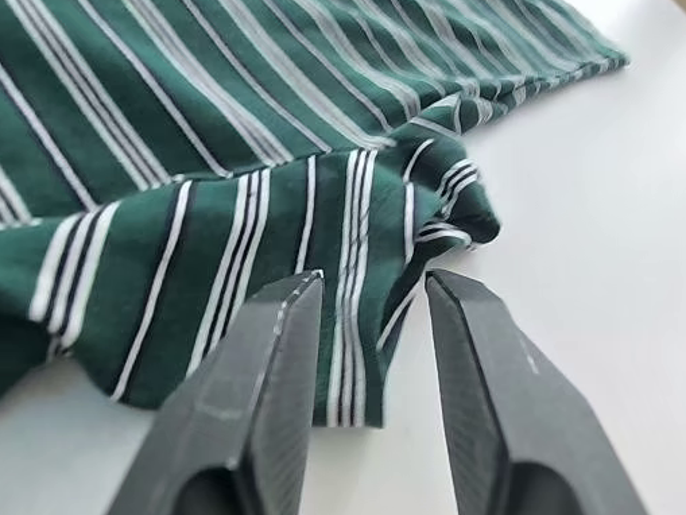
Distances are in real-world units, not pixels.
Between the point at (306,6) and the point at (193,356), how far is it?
179 millimeters.
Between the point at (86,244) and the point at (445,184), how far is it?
119 millimeters.
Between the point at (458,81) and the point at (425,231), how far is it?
110 millimeters.
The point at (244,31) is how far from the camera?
185 millimeters.
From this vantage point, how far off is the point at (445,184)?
159 millimeters.
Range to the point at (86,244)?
106 millimeters.
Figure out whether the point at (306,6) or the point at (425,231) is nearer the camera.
The point at (425,231).
